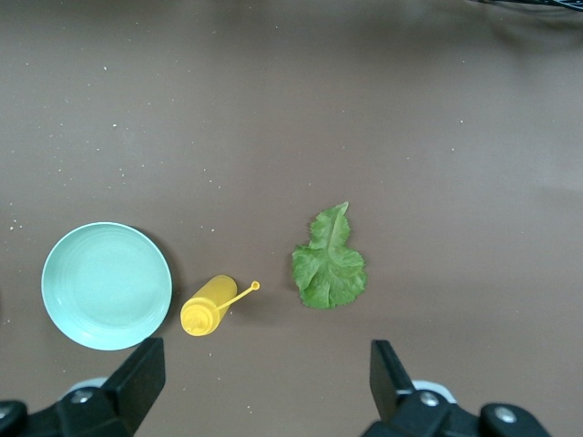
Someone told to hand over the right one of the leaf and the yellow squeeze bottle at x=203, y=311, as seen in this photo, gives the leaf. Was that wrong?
no

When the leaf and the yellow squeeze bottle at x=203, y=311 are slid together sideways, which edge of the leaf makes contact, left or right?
left

